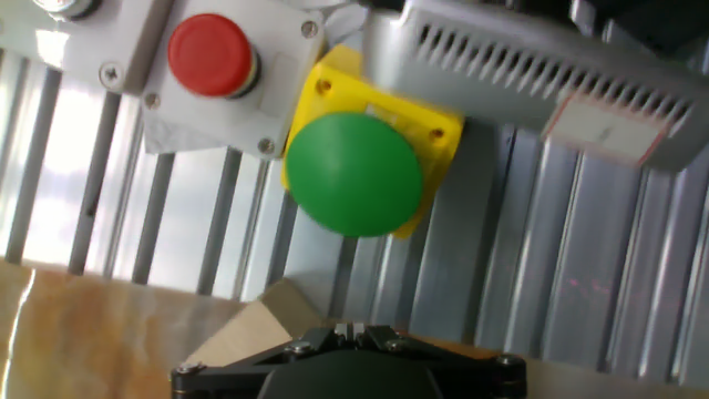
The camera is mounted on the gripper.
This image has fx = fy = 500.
- Quick check: is the green button near (352, 171) less than 37 mm wide? (yes/no)
- No
- Horizontal direction for moving the green button near (352, 171) to the red button near (211, 55)? (left/right)
- Left
- Determine whether the red button near (211, 55) is down or up from the green button near (352, 171) in the image.
- Up
